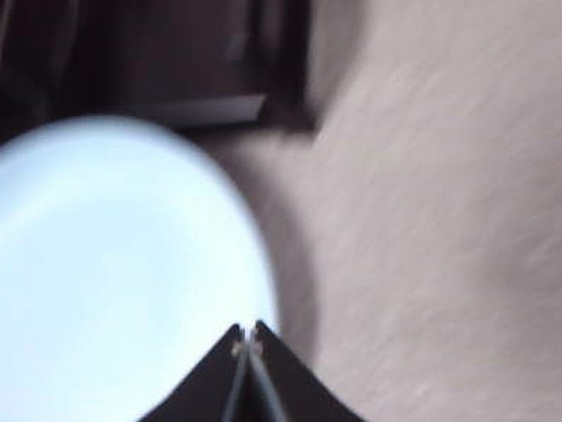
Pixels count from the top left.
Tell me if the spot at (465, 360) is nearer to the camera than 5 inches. No.
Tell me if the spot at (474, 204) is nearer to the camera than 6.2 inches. No.
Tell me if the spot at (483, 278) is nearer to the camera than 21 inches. Yes.
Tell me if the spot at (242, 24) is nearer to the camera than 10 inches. Yes.
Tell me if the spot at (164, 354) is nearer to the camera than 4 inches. No.
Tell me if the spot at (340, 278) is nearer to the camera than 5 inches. No.
